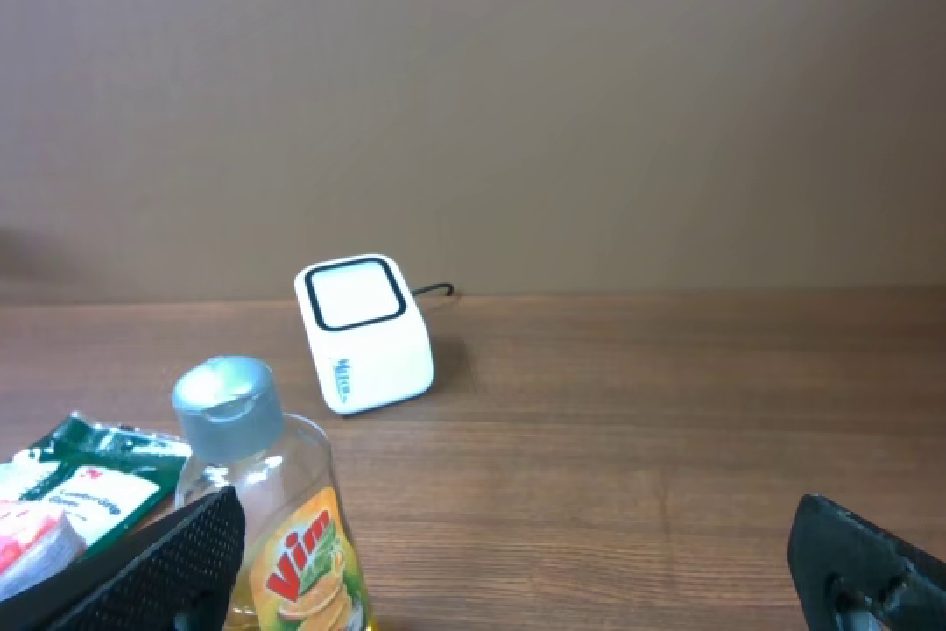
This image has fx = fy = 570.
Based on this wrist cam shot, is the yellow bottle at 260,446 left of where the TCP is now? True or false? True
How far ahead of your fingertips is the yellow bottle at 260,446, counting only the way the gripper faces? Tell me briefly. That'd be 8.2 cm.
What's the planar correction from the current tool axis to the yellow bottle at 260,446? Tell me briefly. Move 8.6 cm to the left and 4.8 cm down.
